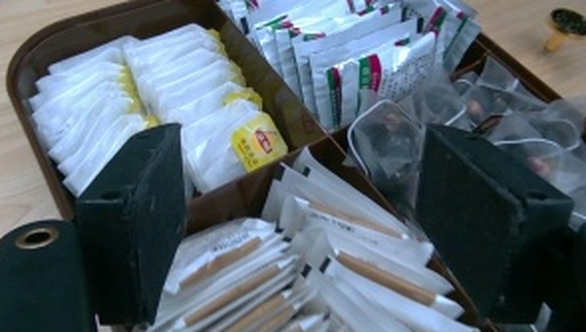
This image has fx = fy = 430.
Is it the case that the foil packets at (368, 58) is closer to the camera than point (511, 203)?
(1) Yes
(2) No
(2) No
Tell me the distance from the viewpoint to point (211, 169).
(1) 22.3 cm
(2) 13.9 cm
(1) 22.3 cm
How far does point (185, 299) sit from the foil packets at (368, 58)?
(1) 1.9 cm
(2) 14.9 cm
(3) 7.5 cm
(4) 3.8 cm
(2) 14.9 cm
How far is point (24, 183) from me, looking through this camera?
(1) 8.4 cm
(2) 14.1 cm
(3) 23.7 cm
(3) 23.7 cm
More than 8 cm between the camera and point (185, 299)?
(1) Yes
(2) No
(1) Yes
